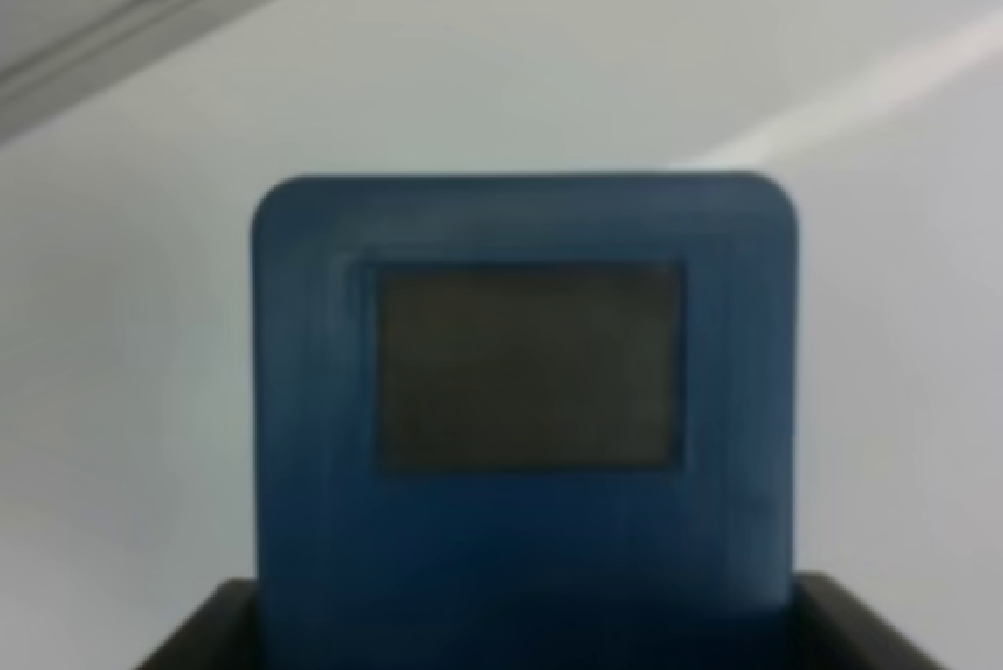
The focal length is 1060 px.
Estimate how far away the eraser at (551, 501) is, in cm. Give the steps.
Real size ~ 5.1 cm
Edges: (257, 501), (790, 501)
Size in pixels = 790 - 257 = 533 px
Distance = focal length * real size / size in pixels = 1060 * 5.1 / 533 = 10.1 cm
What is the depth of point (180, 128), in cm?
31.3
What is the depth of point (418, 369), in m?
0.102
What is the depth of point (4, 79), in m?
0.316
